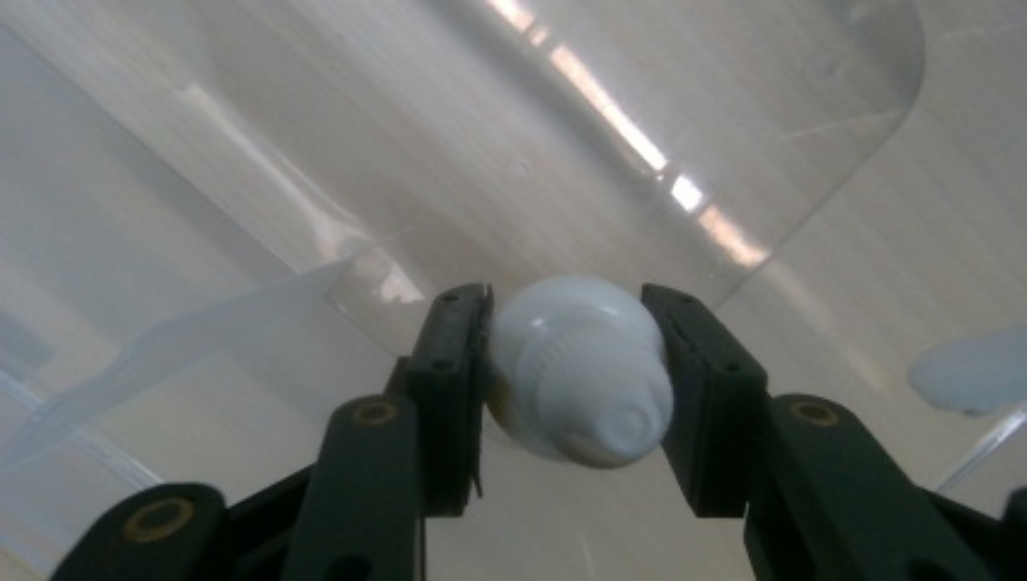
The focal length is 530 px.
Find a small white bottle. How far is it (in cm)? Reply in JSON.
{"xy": [582, 393], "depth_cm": 7.0}
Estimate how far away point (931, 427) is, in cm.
17.4
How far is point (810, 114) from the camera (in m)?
0.15
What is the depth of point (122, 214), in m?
0.16
